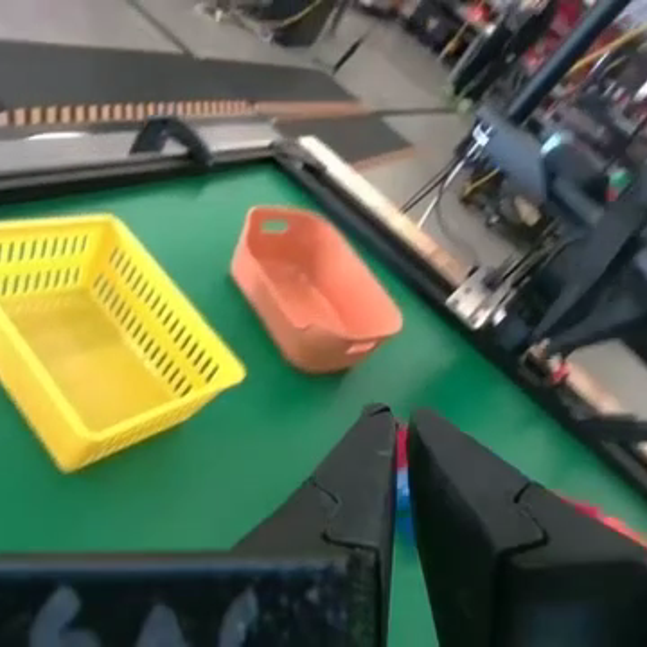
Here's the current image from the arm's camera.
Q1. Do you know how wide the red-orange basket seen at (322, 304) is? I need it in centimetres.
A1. 16.6 centimetres

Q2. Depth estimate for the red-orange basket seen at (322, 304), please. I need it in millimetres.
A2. 569 millimetres

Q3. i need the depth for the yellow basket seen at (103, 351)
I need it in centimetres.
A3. 39.0 centimetres

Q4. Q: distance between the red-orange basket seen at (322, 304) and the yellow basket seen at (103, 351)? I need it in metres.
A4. 0.230 metres

